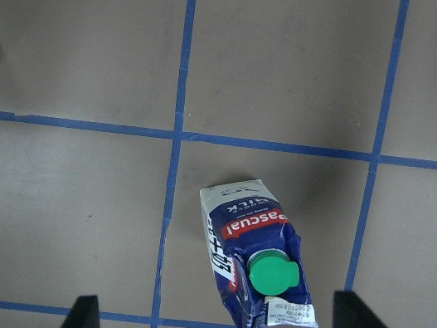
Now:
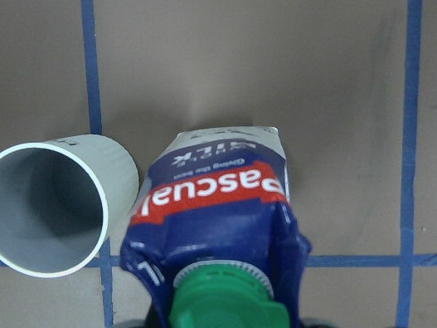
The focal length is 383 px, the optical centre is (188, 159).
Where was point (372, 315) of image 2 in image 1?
[153, 171]
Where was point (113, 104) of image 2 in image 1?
out of view
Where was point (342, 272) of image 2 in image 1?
[135, 138]
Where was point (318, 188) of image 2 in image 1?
[124, 77]
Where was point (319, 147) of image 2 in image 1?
[127, 47]
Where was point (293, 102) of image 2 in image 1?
[113, 13]
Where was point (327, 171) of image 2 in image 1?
[131, 65]
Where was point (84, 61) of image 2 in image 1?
out of view
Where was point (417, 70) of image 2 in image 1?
[194, 5]
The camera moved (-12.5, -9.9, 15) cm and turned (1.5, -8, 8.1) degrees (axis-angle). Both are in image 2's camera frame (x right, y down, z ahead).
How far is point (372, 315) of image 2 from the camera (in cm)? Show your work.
In image 1: (153, 171)
Lens distortion: small
With the camera's turn undone = (153, 171) rotated by (-1.5, 8, -8.1) degrees = (209, 182)
Parallax in x = 209 − 372 = -163 px
Pixels from centre = 209 − 188 = 21 px
Depth = (focal length × move right − pixels from centre × move ahead) / parallax = (383 × (-12.5) − 21 × 15) / (-163) = (-4787.5 − 315) / (-163) = -5102.5 / (-163) = 31.3 cm
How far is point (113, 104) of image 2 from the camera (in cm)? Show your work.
In image 1: out of view, so can't triangulate
Depth ≈ 30.8 cm
